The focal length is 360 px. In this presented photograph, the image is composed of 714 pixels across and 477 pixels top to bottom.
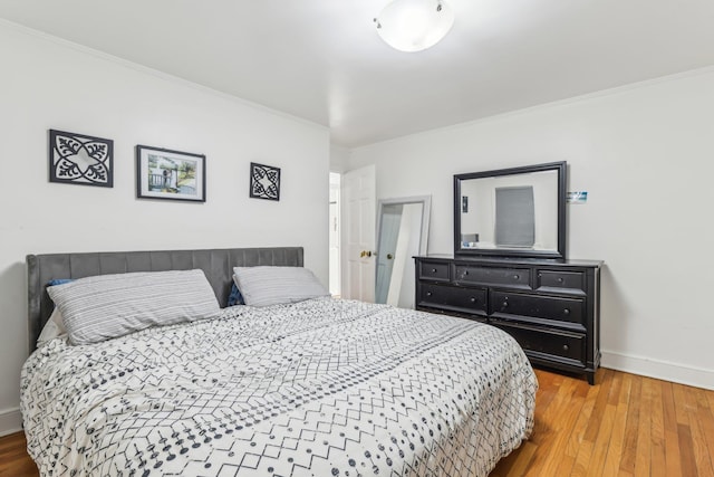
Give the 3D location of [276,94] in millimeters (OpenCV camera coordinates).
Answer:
(-697, -1239, 3084)

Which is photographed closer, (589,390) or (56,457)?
(56,457)

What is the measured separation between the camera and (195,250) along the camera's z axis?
9.32ft

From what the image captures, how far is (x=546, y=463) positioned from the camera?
5.89ft

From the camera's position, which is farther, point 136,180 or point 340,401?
point 136,180

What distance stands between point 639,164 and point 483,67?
155 cm

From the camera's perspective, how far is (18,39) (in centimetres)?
210

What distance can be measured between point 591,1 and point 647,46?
0.78m

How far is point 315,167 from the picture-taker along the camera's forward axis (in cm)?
391

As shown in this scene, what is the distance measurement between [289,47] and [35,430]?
2.39 m

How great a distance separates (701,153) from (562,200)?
0.94 metres

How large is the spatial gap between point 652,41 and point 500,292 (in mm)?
2026

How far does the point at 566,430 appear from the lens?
2090mm

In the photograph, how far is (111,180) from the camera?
2438mm

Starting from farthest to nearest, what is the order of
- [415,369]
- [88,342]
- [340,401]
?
1. [88,342]
2. [415,369]
3. [340,401]

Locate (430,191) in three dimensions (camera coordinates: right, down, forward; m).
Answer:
(0.86, -0.55, 4.22)

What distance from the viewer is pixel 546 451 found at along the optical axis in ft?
6.19

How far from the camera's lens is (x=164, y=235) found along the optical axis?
2725 millimetres

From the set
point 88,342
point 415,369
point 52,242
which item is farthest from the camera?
point 52,242

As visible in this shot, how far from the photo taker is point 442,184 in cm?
411

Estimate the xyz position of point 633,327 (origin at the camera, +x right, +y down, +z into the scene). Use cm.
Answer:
(229, 74, 297)

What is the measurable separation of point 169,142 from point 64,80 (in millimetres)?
681

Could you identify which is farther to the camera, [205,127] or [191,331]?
[205,127]
